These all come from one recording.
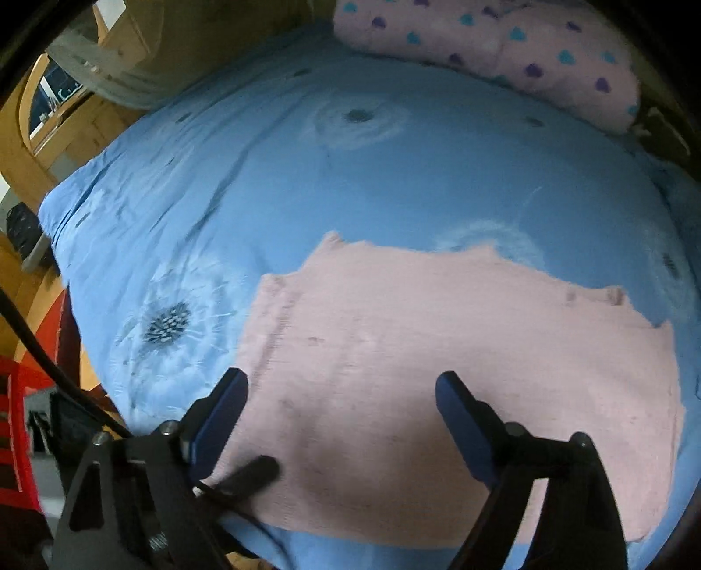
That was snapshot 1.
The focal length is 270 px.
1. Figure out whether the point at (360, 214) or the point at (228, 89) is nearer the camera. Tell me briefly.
Looks like the point at (360, 214).
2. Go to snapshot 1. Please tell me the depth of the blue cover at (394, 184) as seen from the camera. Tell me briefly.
That's 27.2cm.
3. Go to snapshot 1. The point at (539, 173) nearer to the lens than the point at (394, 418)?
no
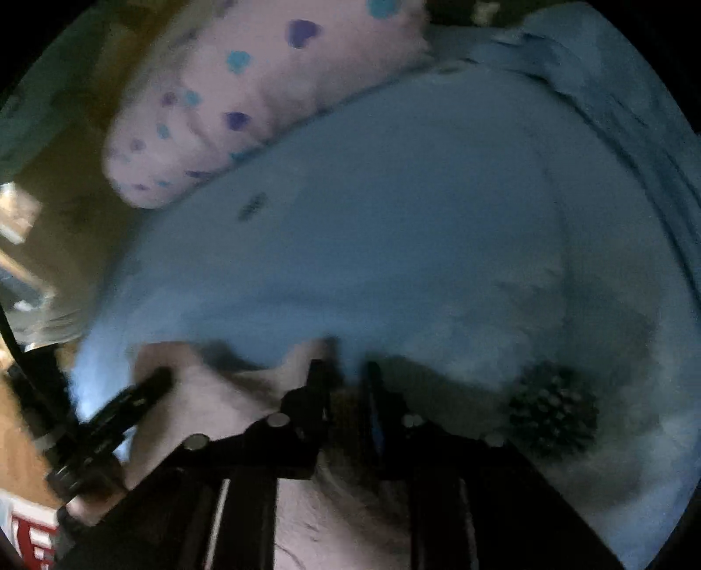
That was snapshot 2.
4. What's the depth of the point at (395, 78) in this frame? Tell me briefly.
Estimated at 27.8cm.
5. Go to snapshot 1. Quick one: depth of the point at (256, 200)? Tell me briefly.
Depth: 29.1cm.
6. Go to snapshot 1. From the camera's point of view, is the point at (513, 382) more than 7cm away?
yes
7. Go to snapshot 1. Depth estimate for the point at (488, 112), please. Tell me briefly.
It's roughly 34.3cm from the lens.
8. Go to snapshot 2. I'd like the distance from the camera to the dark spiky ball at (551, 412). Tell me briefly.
It's 8.4cm away.
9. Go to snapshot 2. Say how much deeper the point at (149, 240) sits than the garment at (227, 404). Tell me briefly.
50.4cm.
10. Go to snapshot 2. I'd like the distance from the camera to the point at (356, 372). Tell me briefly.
Looks like 14.8cm.
